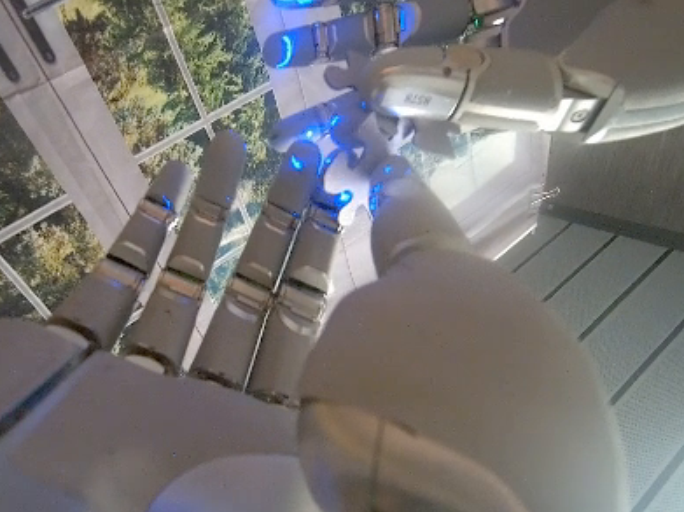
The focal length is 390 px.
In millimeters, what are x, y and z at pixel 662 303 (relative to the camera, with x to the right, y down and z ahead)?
(1195, 181, 1762)

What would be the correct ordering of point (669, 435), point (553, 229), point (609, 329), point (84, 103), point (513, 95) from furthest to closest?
point (553, 229) > point (609, 329) > point (669, 435) > point (84, 103) > point (513, 95)

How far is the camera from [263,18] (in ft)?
1.872

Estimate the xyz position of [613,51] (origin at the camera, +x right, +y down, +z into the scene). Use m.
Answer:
(0.079, -0.056, 0.141)

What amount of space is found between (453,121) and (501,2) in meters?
0.080

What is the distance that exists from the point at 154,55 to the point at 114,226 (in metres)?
0.220

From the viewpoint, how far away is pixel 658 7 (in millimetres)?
147

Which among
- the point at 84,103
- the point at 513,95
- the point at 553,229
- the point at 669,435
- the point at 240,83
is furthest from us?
the point at 553,229

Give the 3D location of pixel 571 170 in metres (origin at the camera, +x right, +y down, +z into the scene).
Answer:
(1.056, -0.364, 2.149)

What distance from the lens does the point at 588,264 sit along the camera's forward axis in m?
2.001

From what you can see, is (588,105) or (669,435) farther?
(669,435)

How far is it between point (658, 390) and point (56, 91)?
183.8 centimetres

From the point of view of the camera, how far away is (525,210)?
1147mm

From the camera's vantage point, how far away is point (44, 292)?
484 mm

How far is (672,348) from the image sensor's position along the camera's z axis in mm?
1605

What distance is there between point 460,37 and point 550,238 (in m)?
2.202

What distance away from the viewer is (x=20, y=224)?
44.2 centimetres

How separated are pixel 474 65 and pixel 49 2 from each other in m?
0.503

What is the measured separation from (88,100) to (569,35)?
500 millimetres

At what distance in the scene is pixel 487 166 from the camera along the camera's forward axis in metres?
0.997

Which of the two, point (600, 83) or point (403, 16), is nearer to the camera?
point (600, 83)

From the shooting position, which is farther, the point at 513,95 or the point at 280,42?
the point at 280,42

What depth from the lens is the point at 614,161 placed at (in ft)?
6.492
